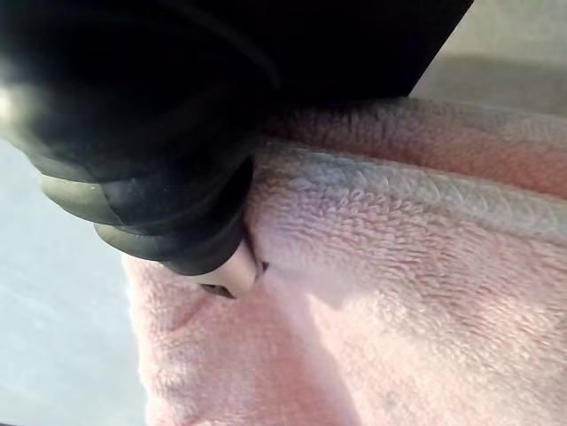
depth from camera for the surface at (350, 341)
(in cm) Return JSON.

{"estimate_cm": 10.7}

For this image, determine the depth of the surface at (260, 52). (in cm) Return JSON.

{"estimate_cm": 5.8}

Find the distance between the surface at (166, 196) and the camera. (in cm) Return JSON.

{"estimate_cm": 5.9}

Looking at this photo, is the surface at (166, 239) farther from the camera than the surface at (554, 15)? Return JSON.

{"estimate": false}

the camera and the surface at (527, 114) more than 20 cm apart? Return JSON.

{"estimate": false}

Estimate depth: the surface at (281, 383). (in cm) Return JSON.

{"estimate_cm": 11.5}

